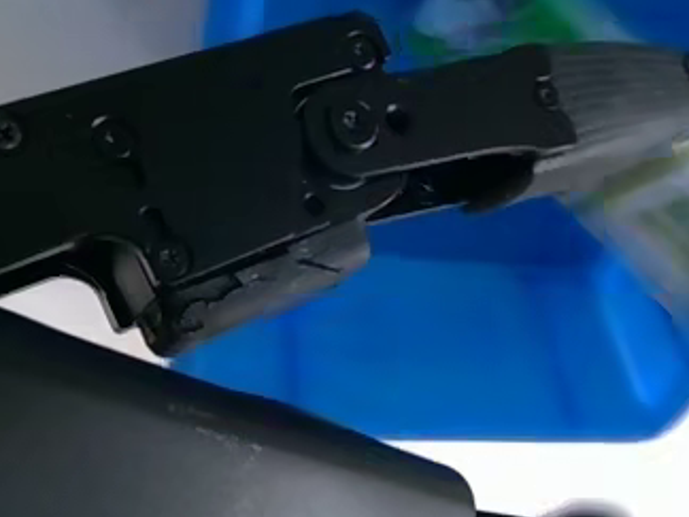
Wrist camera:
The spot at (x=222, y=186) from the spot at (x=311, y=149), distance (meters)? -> Estimated: 0.010 m.
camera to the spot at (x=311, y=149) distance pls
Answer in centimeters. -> That's 8.7 cm.
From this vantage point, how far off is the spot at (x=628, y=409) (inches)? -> 11.4 in, roughly.
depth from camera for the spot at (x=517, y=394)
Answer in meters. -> It's about 0.278 m away.
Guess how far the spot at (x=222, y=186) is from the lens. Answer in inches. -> Depth: 3.3 in.
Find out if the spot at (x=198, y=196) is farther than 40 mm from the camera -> yes
